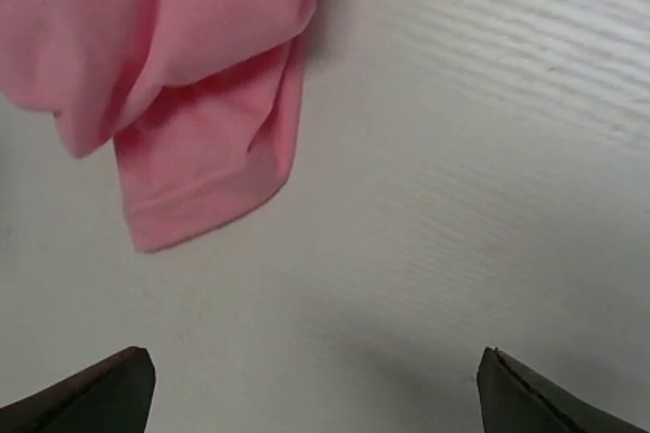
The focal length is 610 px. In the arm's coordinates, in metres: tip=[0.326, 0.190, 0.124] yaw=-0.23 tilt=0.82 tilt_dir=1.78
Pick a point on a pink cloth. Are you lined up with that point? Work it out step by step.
Pink cloth: at (146, 28)
Going straight down, the gripper lands at: (434, 295)
Offset right in the picture ≈ -0.097 m
Offset up in the picture ≈ 0.100 m
Picture right, in the arm's axes = (cos(yaw), sin(yaw)) = (cos(-0.23), sin(-0.23)) = (0.974, -0.228)
Picture up, in the arm's axes = (-sin(yaw), cos(yaw)) = (0.228, 0.974)
Move = offset right × picture right + offset up × picture up = -0.097 × (0.974, -0.228) + 0.100 × (0.228, 0.974) = (-0.072, 0.120) m
Goal = tip + move = (0.326, 0.190) + (-0.072, 0.120) = (0.254, 0.310) m
Length of the move = √((-0.072)² + 0.120²) = 0.140 m
Lined up (within 0.02 m)? 0.140 ≥ 0.02, so no
